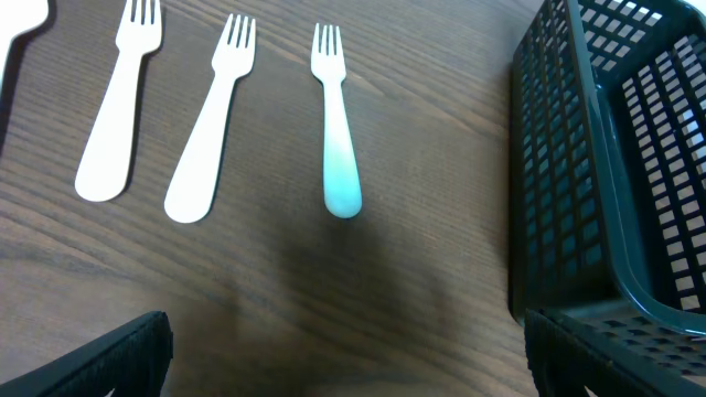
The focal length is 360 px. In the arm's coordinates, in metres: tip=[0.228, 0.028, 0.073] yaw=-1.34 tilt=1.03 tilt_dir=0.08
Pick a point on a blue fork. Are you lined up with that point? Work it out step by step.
Blue fork: at (335, 121)
Spot straight below the gripper: (305, 365)
Gap right in the image ≈ 0.007 m
Gap up in the image ≈ 0.151 m
Image right, in the arm's axes = (cos(yaw), sin(yaw)) = (cos(-1.34), sin(-1.34)) = (0.229, -0.973)
Image up, in the arm's axes = (-sin(yaw), cos(yaw)) = (0.973, 0.229)
Move = gap right · image right + gap up · image up = 0.007 · (0.229, -0.973) + 0.151 · (0.973, 0.229) = (0.149, 0.028) m
New position = tip + move = (0.228, 0.028) + (0.149, 0.028) = (0.377, 0.056) m
Distance to move = √(0.149² + 0.028²) = 0.152 m
Lined up (within 0.02 m)? 0.152 ≥ 0.02, so no
